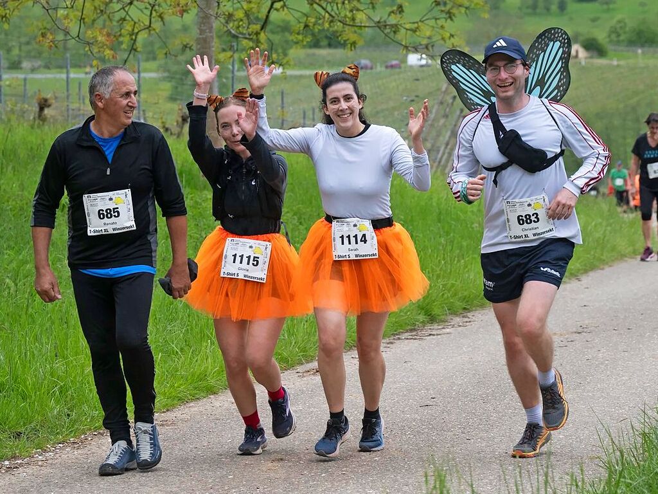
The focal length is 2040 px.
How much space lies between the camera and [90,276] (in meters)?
10.3

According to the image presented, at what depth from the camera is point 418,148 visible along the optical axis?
1042 centimetres

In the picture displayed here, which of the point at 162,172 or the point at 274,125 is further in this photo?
the point at 274,125

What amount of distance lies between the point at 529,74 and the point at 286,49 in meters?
20.8

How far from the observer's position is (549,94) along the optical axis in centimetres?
1127

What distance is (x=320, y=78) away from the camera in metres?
11.3

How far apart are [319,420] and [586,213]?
2268cm

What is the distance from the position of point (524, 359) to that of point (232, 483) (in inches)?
70.1

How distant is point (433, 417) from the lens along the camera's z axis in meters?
12.4

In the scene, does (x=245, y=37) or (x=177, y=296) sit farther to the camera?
(x=245, y=37)

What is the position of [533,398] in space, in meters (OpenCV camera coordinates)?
(1.08, 0.80, 10.78)

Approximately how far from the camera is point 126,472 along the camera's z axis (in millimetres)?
10405

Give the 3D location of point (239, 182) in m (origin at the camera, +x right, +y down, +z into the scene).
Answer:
(-0.48, -0.34, 10.91)

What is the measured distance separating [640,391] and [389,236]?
3.08 meters

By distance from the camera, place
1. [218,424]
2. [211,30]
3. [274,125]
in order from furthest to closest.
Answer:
[274,125] → [211,30] → [218,424]

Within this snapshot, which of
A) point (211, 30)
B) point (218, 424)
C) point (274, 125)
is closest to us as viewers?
point (218, 424)

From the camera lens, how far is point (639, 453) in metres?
8.83

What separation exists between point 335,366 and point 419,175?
1.10 metres

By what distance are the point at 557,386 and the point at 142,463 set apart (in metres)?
2.20

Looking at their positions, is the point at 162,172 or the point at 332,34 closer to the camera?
the point at 162,172

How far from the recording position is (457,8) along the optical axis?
25327 millimetres

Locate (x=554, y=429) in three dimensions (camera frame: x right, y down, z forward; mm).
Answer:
(1180, 955, 10667)

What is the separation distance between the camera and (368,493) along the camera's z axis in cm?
935
